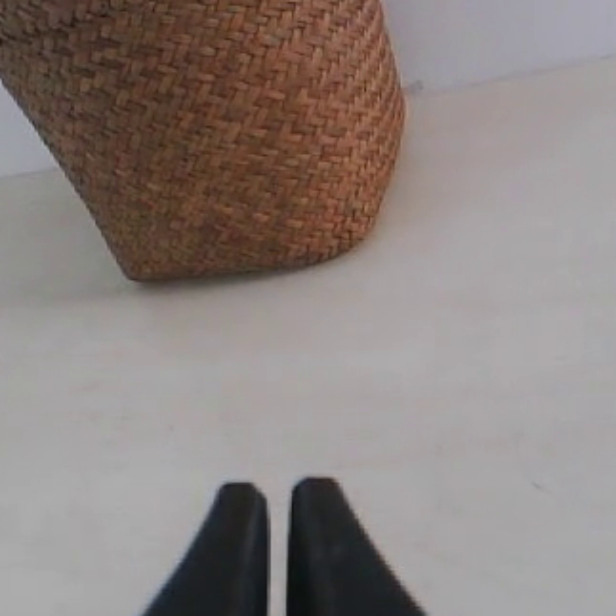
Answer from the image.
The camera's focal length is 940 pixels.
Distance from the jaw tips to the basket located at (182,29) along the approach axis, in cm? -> The basket located at (182,29) is 34.8 centimeters ahead.
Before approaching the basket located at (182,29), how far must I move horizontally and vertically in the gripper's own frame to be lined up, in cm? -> Move the gripper 4.0 centimeters to the left and 3.6 centimeters up.
